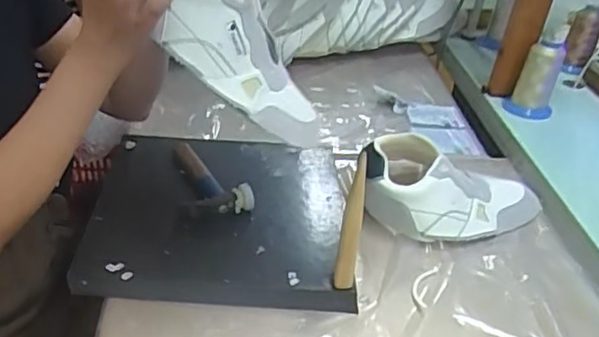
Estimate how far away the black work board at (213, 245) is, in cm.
74.0
